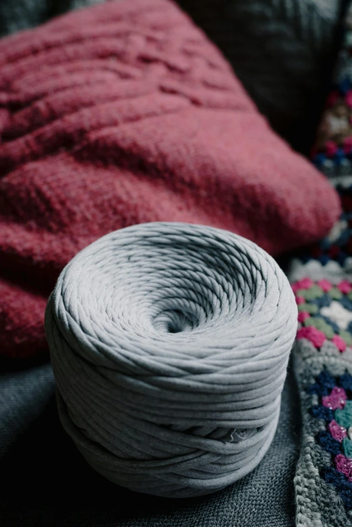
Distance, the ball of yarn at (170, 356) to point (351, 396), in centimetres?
Approx. 18 centimetres
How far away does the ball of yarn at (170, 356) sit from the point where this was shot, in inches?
Approx. 15 inches
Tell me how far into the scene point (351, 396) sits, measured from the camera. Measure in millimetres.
Approx. 507 millimetres
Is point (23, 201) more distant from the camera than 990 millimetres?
Nope
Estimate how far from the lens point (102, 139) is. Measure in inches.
Approx. 22 inches
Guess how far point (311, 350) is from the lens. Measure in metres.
Approx. 0.54 metres
